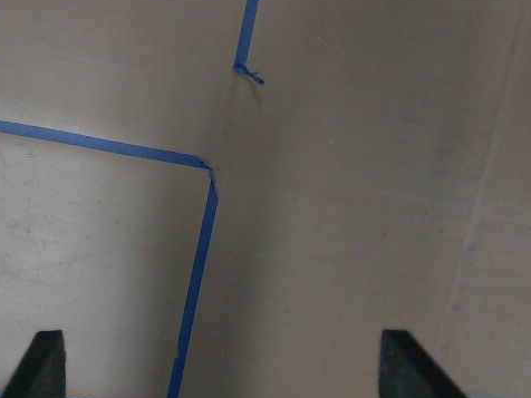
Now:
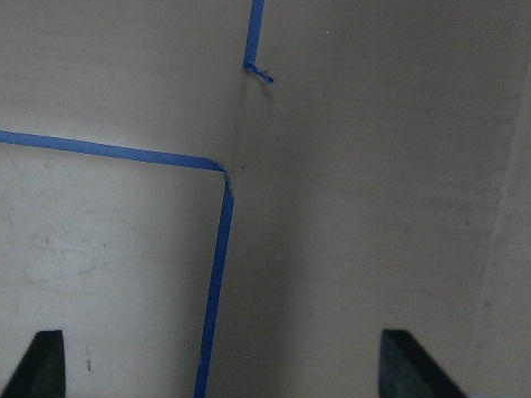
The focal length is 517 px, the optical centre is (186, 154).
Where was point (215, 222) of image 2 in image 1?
[198, 219]
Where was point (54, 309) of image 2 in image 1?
[31, 299]
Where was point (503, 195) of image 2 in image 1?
[476, 204]
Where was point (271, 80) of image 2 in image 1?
[261, 82]
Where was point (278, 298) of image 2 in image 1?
[255, 295]
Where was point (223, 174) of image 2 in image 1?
[209, 172]
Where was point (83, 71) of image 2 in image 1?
[72, 62]
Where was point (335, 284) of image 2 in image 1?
[311, 284]
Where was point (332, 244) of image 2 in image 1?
[311, 245]
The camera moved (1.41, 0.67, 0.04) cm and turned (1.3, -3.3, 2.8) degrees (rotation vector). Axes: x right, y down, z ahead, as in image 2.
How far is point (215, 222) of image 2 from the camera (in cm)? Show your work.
Match in image 1: (198, 219)
Lens distortion: small
Without the rotation = (198, 219) rotated by (-1.3, 3.3, -2.8) degrees = (231, 230)
Shift in x = 231 − 215 = 16 px
Pixels from centre = 231 − 186 = 45 px
Depth = (focal length × move right − pixels from centre × move ahead) ÷ shift = (517 × 1.41 − 45 × 0.04) ÷ 16 = (728.97 − 1.8) ÷ 16 = 727.17 ÷ 16 = 45.4 cm
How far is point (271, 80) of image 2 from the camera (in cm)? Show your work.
Match in image 1: (261, 82)
Lens distortion: small
Without the rotation = (261, 82) rotated by (-1.3, 3.3, -2.8) degrees = (288, 89)
Shift in x = 288 − 271 = 17 px
Pixels from centre = 288 − 186 = 102 px
Depth = (focal length × move right − pixels from centre × move ahead) ÷ shift = (517 × 1.41 − 102 × 0.04) ÷ 17 = (728.97 − 4.08) ÷ 17 = 724.89 ÷ 17 = 42.6 cm
